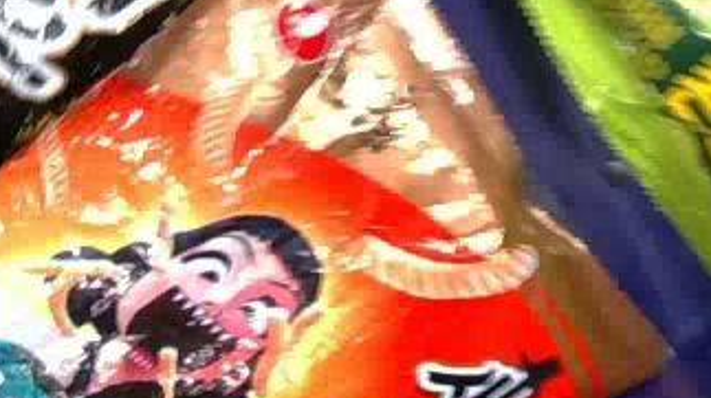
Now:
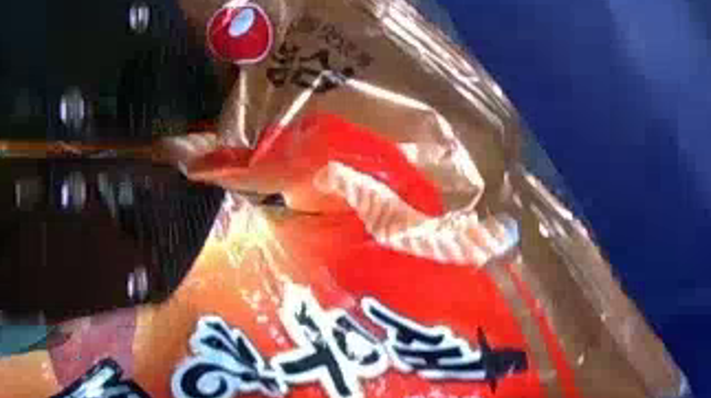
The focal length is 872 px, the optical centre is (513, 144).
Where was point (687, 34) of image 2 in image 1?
[549, 145]
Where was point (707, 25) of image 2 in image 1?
[563, 135]
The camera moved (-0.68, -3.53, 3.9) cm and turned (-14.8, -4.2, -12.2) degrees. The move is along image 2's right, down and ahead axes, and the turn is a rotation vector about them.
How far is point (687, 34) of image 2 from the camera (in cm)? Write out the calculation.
Match in image 1: (549, 145)
Lens distortion: small
Without the rotation = (549, 145) rotated by (14.8, 4.2, 12.2) degrees = (639, -69)
Shift in y = -69 - 34 = -103 px
Pixels from centre = -69 - 144 = -213 px
Depth = (focal length * move down - pixels from centre * move ahead) / shift = (872 * (-3.53) - (-213) * 3.9) / (-103) = (-3078.16 - (-830.7)) / (-103) = -2247.46 / (-103) = 21.8 cm
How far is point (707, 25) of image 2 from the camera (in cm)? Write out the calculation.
Match in image 1: (563, 135)
Lens distortion: small
Without the rotation = (563, 135) rotated by (14.8, 4.2, 12.2) degrees = (656, -77)
Shift in y = -77 - 25 = -102 px
Pixels from centre = -77 - 144 = -221 px
Depth = (focal length * move down - pixels from centre * move ahead) / shift = (872 * (-3.53) - (-221) * 3.9) / (-102) = (-3078.16 - (-861.9)) / (-102) = -2216.26 / (-102) = 21.7 cm
